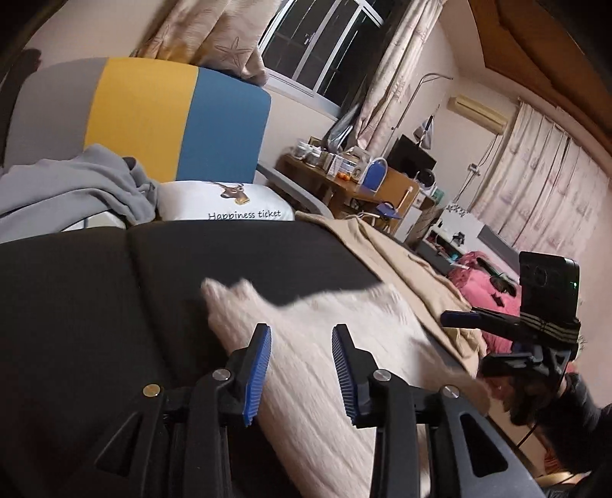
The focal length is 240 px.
So how far away from us is the white pillow located at (226, 202) in this picture?
approx. 70.7 cm
Would the spot at (430, 91) be farther from the viewpoint than the tan blanket located at (420, 268)? True or false?
true
Tell me the distance between the camera and the black mat located at (114, 299).
approx. 20.8 cm
Need to know if the headboard located at (141, 114) is further from the camera than the spot at (377, 169). True or false?
false
How far away does the spot at (264, 73) sit from the point where this was shot?
approx. 76.8 cm
Can you see whether the spot at (233, 374) or the spot at (467, 362) is farther from the camera?
the spot at (467, 362)
